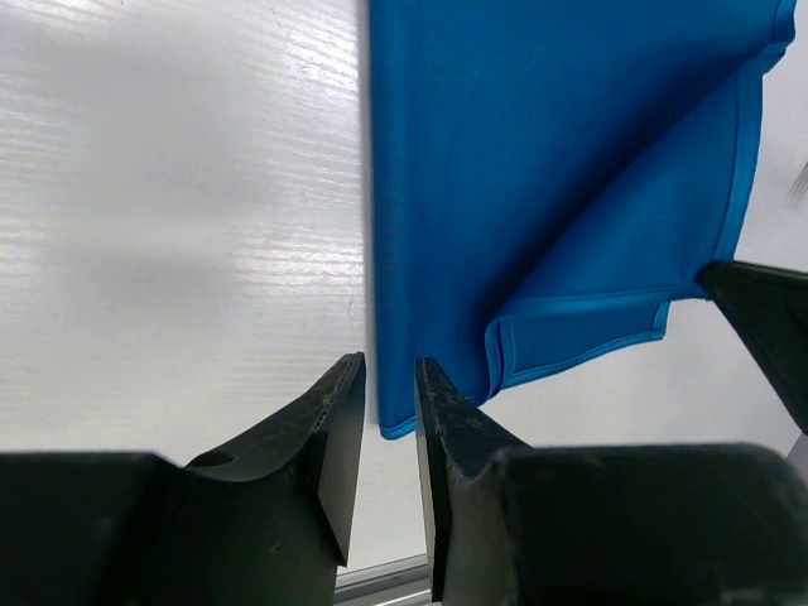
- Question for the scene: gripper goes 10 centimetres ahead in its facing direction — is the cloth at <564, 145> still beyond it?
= yes
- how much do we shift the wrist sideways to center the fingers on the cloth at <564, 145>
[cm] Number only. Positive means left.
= -8.6
